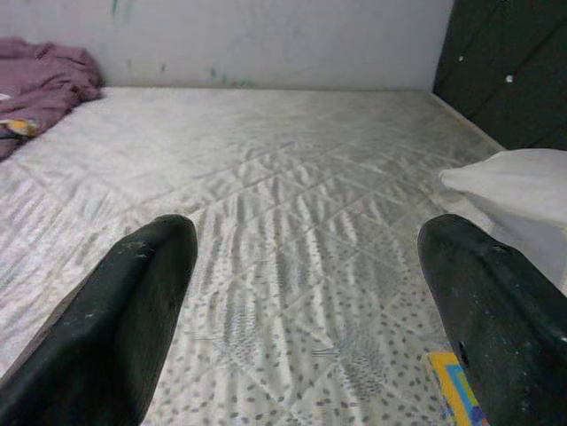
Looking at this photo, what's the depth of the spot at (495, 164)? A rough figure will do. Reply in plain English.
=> 628 mm or so.
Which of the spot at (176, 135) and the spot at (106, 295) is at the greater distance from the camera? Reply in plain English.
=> It's the spot at (176, 135).
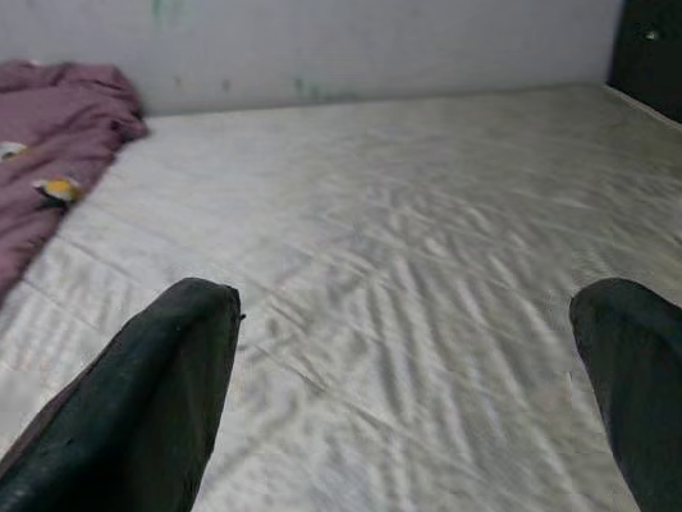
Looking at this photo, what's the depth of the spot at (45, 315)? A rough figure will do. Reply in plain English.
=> 699 mm or so.
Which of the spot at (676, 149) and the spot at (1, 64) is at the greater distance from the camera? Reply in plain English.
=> It's the spot at (1, 64).
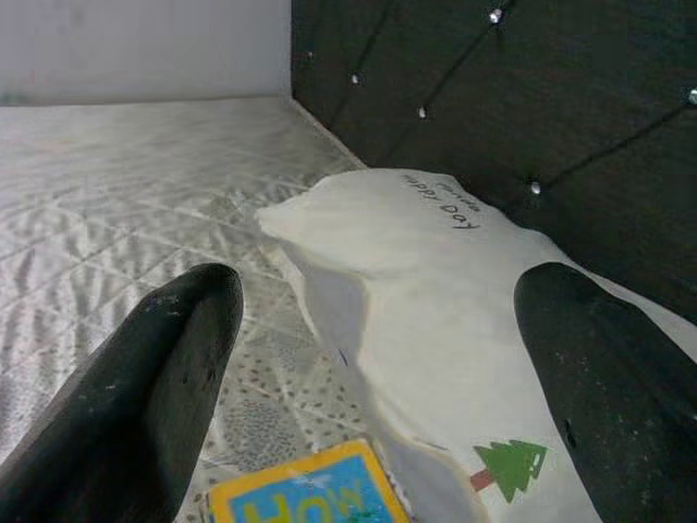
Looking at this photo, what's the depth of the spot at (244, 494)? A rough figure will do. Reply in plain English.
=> 399 mm or so.
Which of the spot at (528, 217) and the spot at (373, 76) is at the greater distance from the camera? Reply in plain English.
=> It's the spot at (373, 76).
